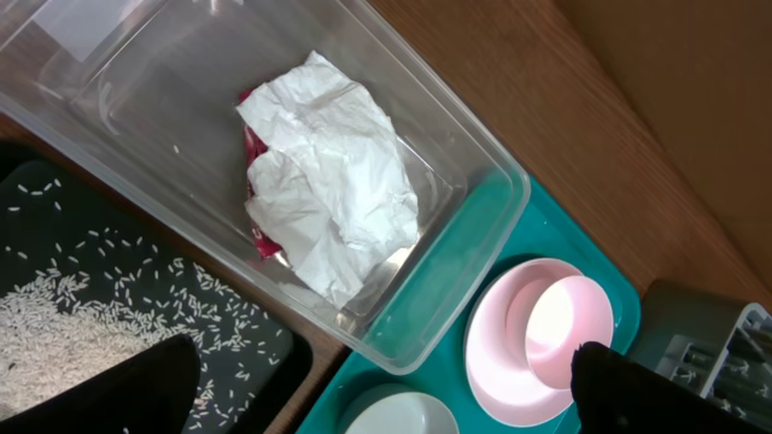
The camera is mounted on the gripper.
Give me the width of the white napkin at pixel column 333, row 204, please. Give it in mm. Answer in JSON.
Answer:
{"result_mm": 177}
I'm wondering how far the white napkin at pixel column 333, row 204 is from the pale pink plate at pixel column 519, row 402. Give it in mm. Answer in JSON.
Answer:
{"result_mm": 322}
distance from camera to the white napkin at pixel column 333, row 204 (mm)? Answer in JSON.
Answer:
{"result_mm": 306}
